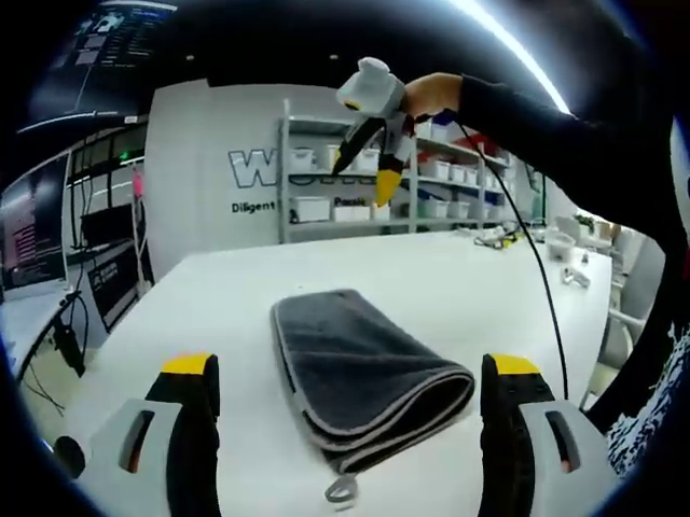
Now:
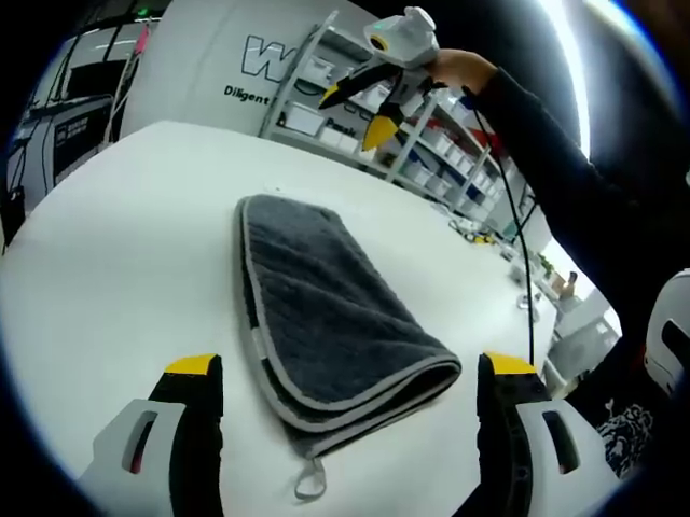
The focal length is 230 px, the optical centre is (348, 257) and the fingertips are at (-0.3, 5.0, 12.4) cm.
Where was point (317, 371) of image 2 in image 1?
[340, 409]
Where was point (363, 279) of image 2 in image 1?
[376, 333]
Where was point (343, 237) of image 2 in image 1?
[359, 306]
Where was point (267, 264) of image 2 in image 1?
[298, 348]
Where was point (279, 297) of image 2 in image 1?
[308, 368]
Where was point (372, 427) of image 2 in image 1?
[397, 444]
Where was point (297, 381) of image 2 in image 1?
[325, 419]
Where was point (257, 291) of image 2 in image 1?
[291, 368]
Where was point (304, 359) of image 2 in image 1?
[330, 403]
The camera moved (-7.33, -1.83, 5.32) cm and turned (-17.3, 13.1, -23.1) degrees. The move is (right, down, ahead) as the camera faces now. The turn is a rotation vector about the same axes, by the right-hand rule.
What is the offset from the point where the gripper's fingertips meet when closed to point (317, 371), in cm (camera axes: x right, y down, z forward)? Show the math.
Same point in image 1: (340, 409)
Lens distortion: too large to triangulate
Estimated depth ~ 14.8 cm
Right of the camera ~ -2.3 cm
Down from the camera ~ 8.1 cm
Offset = (right, down, depth) - fingertips = (-2.3, 8.1, 14.8) - (-0.3, 5.0, 12.4) = (-2.0, 3.1, 2.4) cm
Between the fingers? no
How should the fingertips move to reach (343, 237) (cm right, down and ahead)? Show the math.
Same point in image 1: (359, 306)
Lens distortion: small
Corrected for the turn = (359, 306) rotated by (17.3, -13.1, 23.1) degrees = (301, 227)
Disparity in x = 301 - 343 = -42 px
Pixels from centre = 301 - 348 = -47 px
Depth = (focal length * move right - pixels from centre * move ahead) / disparity = (230 * (-7.33) - (-47) * 5.32) / (-42) = (-1685.9 - (-250.04)) / (-42) = -1435.86 / (-42) = 34.2 cm
Right of the camera = (x - centre x) * depth / focal length = (343 - 348) * 34.2 / 230 = -0.7 cm
Down from the camera = (y - centre y) * depth / focal length = (237 - 257) * 34.2 / 230 = -3.0 cm
Offset = (right, down, depth) - fingertips = (-0.7, -3.0, 34.2) - (-0.3, 5.0, 12.4) = (-0.4, -8.0, 21.8) cm
Between the fingers? no
